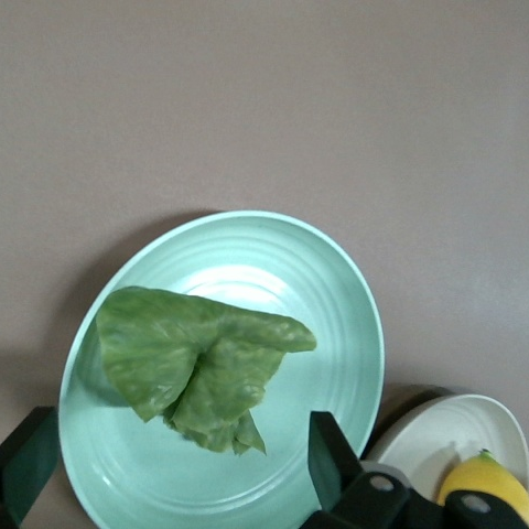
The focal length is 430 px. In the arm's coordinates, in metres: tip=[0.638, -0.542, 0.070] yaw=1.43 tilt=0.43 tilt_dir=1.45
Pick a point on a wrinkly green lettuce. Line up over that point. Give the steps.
Wrinkly green lettuce: pixel (191, 360)
Going straight down, the gripper lands at: (143, 385)
Offset right in the picture ≈ 0.027 m
Offset up in the picture ≈ 0.008 m
Picture right, in the arm's axes = (cos(yaw), sin(yaw)) = (cos(1.43), sin(1.43)) = (0.140, 0.990)
Picture up, in the arm's axes = (-sin(yaw), cos(yaw)) = (-0.990, 0.140)
Move = offset right · picture right + offset up · picture up = 0.027 · (0.140, 0.990) + 0.008 · (-0.990, 0.140) = (-0.004, 0.028) m
Target = tip + move = (0.638, -0.542) + (-0.004, 0.028) = (0.634, -0.514) m
Distance to move = √((-0.004)² + 0.028²) = 0.028 m
Lined up already (within 0.02 m)? 0.028 ≥ 0.02, so no
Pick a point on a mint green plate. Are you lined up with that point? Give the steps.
Mint green plate: pixel (137, 474)
Going straight down, the gripper lands at: (143, 385)
Offset right in the picture ≈ -0.001 m
Offset up in the picture ≈ -0.055 m
Picture right, in the arm's axes = (cos(yaw), sin(yaw)) = (cos(1.43), sin(1.43)) = (0.140, 0.990)
Picture up, in the arm's axes = (-sin(yaw), cos(yaw)) = (-0.990, 0.140)
Move = offset right · picture right + offset up · picture up = -0.001 · (0.140, 0.990) + (-0.055) · (-0.990, 0.140) = (0.054, -0.009) m
Target = tip + move = (0.638, -0.542) + (0.054, -0.009) = (0.692, -0.551) m
Distance to move = √(0.054² + (-0.009)²) = 0.055 m
Lined up (within 0.02 m)? 0.055 ≥ 0.02, so no
